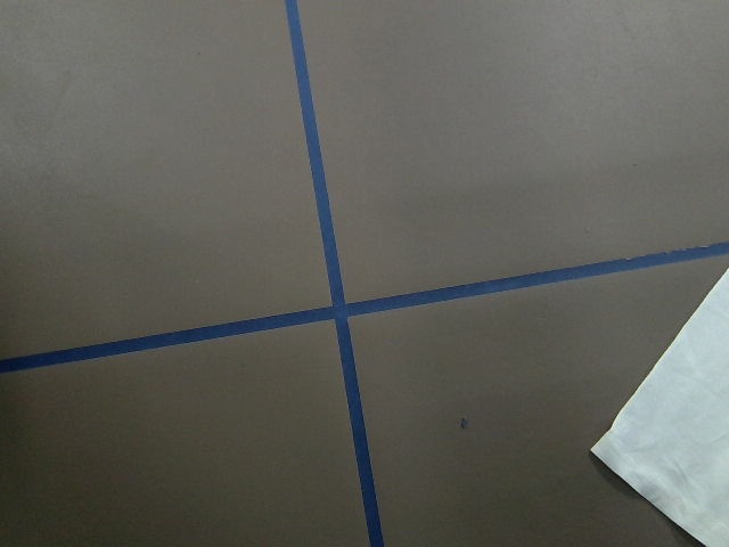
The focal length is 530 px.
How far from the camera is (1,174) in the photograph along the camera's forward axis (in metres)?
0.419

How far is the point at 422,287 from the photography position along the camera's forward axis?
0.414m

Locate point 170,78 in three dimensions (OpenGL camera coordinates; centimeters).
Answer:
(-16.0, 16.3, -43.4)

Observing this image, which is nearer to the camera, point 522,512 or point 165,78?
point 522,512

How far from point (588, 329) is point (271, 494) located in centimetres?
27.1

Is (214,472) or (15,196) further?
(15,196)

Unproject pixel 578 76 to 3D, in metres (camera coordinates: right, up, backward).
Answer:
(0.178, 0.167, -0.442)

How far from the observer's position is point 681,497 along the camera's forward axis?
0.391 metres

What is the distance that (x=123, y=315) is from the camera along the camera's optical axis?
0.406 m

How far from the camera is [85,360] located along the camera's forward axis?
400 millimetres

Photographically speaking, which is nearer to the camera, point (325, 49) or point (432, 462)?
point (432, 462)

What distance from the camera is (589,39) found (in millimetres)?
447

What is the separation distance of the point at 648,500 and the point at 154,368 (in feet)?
1.261

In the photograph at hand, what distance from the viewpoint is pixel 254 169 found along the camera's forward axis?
42.5cm

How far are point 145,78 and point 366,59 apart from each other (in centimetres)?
18.2

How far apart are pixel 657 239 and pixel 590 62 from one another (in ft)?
0.521

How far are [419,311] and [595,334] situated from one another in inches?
5.42

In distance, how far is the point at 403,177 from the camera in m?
0.427

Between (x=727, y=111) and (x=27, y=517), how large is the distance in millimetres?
636

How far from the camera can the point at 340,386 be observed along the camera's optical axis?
15.83 inches

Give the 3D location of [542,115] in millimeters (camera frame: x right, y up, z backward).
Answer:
(146, 133, -437)
